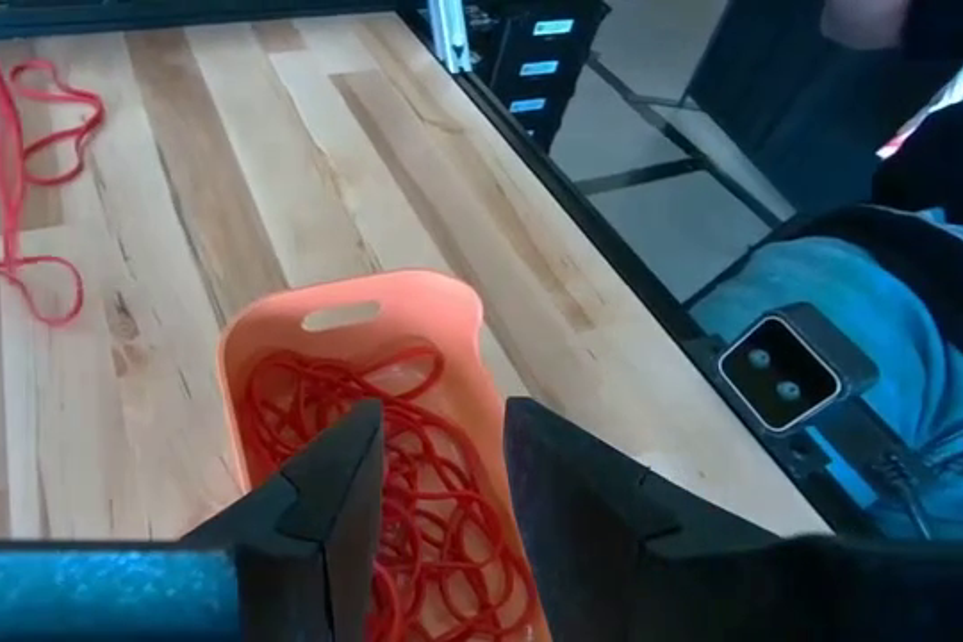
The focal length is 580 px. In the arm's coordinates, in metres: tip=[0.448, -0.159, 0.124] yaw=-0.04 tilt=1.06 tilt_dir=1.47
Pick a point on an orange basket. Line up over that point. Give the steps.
Orange basket: at (419, 309)
Where the gripper would land: (390, 605)
Offset right in the image ≈ 0.008 m
Offset up in the image ≈ 0.106 m
Image right, in the arm's axes = (cos(yaw), sin(yaw)) = (cos(-0.04), sin(-0.04)) = (0.999, -0.040)
Image up, in the arm's axes = (-sin(yaw), cos(yaw)) = (0.040, 0.999)
Move = offset right × image right + offset up × image up = 0.008 × (0.999, -0.040) + 0.106 × (0.040, 0.999) = (0.012, 0.106) m
Goal = tip + move = (0.448, -0.159) + (0.012, 0.106) = (0.460, -0.053) m
Distance to move = √(0.012² + 0.106²) = 0.107 m
Lined up before the move (within 0.02 m)? 0.107 ≥ 0.02, so no
